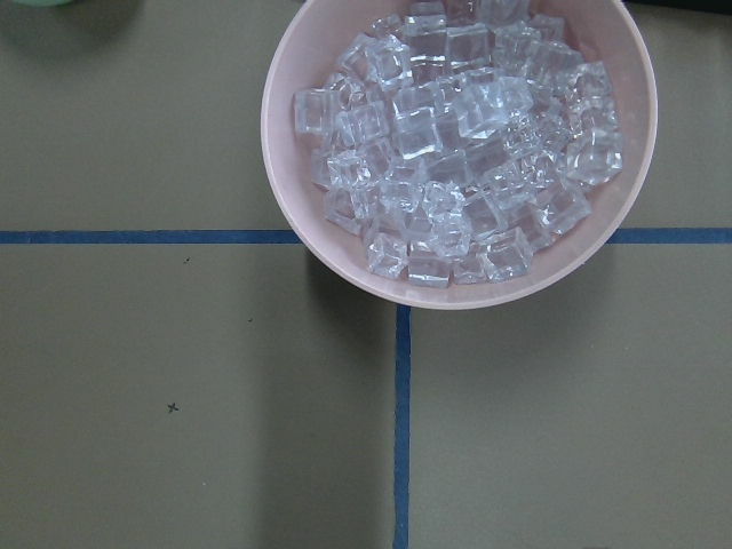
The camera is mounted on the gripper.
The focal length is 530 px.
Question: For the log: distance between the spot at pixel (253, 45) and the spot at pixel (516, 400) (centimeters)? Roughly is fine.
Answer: Just about 32cm.

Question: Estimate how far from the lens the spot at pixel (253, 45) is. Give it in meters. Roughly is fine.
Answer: Approximately 0.39m.

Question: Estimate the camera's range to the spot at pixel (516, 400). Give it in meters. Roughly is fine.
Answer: Roughly 0.36m from the viewpoint.

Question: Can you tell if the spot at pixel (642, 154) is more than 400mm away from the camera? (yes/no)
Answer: No

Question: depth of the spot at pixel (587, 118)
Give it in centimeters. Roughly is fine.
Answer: I'd estimate 30cm.

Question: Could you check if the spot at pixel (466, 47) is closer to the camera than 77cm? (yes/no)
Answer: Yes

